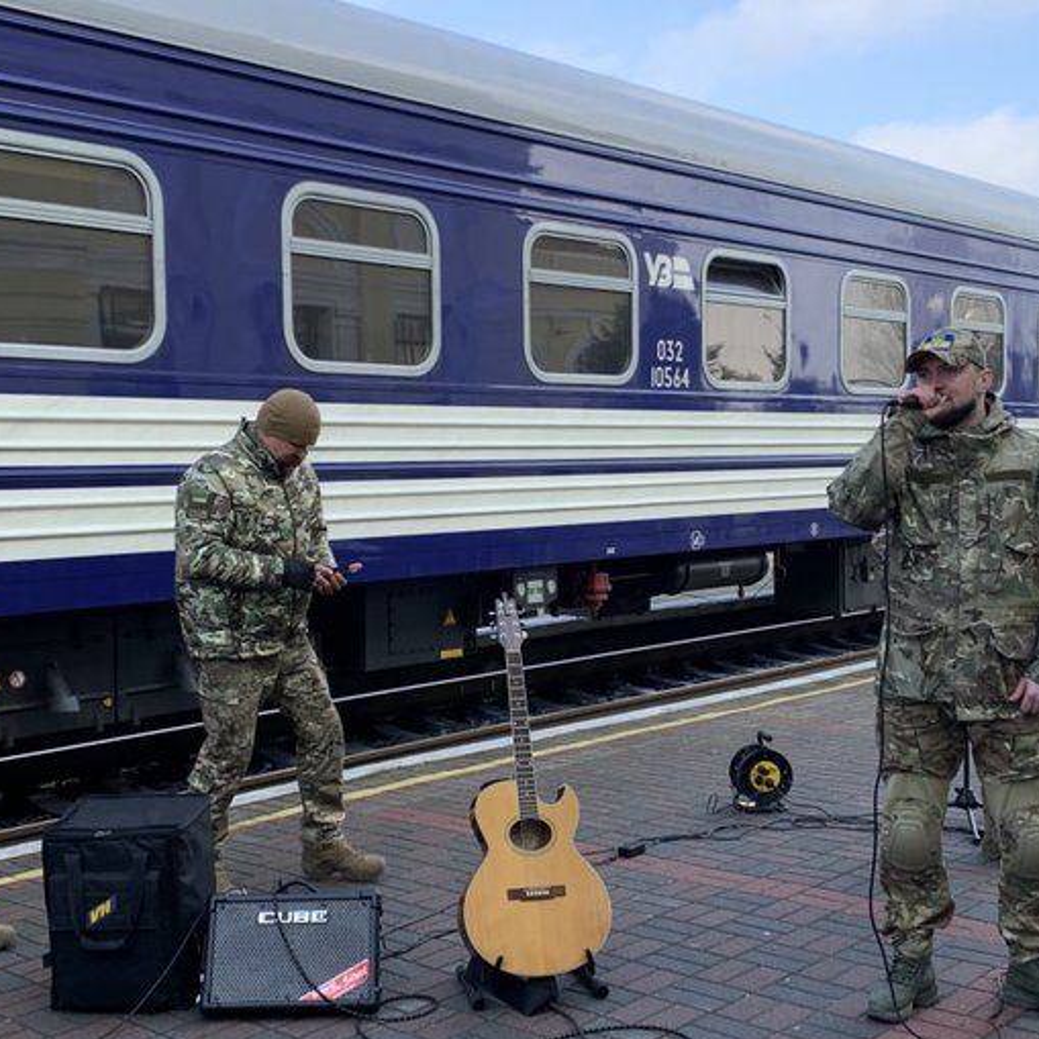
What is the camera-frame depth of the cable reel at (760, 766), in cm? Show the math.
Edges: (760, 731), (760, 811)
Real size parallel to the image plane: about 33.4 cm
Size in pixels = 811 - 731 = 80 px
Focal length: about 1450 px
Depth = focal length * real size / size in pixels = 1450 * 33.4 / 80 = 605.4 cm
